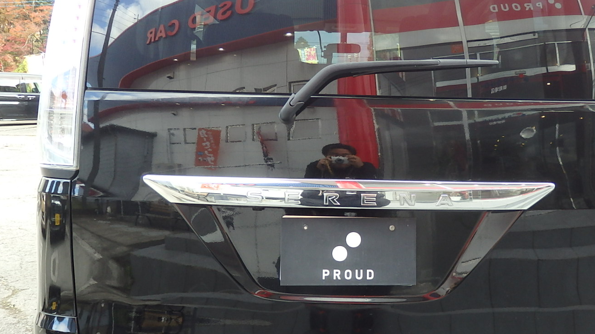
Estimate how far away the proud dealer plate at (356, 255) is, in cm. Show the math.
Endpoints: (280, 250), (415, 250)
Physical span ≈ 33.1 cm
Apparent span = 415 - 280 = 135 px
Focal length ≈ 630 px
Distance from the camera = focal length * physical span / apparent span = 630 * 33.1 / 135 = 154.5 cm
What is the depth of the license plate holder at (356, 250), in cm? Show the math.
Endpoints: (280, 250), (416, 250)
Physical span ≈ 33.1 cm
Apparent span = 416 - 280 = 136 px
Distance from the camera = focal length * physical span / apparent span = 630 * 33.1 / 136 = 153.3 cm
